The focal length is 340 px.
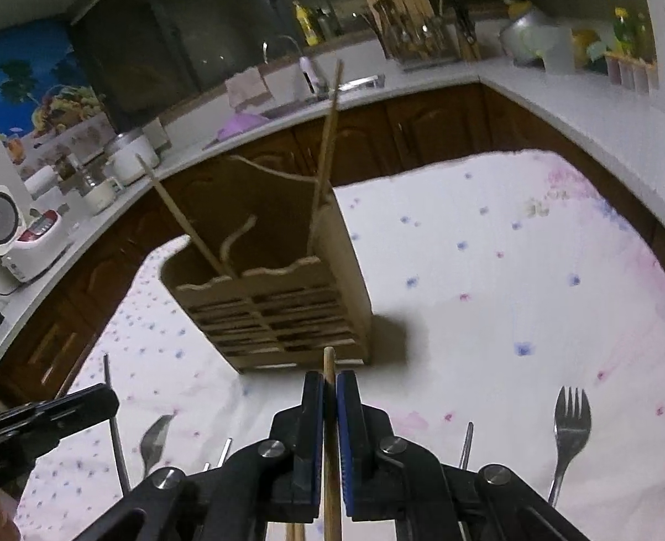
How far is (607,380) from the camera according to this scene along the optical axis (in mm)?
184

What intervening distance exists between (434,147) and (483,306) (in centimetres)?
101.8

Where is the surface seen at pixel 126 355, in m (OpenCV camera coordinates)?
(-0.299, 0.119, 0.417)

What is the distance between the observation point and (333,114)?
217mm

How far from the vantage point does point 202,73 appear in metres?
1.708

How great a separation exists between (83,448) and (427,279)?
461 millimetres

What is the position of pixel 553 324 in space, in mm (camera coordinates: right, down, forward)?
(187, 42, 243)

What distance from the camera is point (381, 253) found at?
40.4cm

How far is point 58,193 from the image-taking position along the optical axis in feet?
4.349

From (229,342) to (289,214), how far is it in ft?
0.427

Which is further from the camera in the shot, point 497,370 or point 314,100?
point 314,100

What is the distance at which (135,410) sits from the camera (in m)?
0.324

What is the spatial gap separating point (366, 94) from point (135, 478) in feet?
4.005

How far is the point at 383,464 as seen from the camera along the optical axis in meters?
0.073

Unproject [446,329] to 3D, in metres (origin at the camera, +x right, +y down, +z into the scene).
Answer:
(0.100, 0.051, 0.284)

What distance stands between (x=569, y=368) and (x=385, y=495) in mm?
225

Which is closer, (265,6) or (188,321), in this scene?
(188,321)

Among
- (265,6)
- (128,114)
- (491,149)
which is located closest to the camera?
(491,149)

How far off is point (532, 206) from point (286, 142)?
3.419 ft

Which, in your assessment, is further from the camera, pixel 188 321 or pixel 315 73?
pixel 315 73

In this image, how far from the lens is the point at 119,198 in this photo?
138.4 cm

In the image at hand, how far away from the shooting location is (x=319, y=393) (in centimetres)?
10.5

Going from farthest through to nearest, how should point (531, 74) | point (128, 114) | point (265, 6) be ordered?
1. point (128, 114)
2. point (265, 6)
3. point (531, 74)
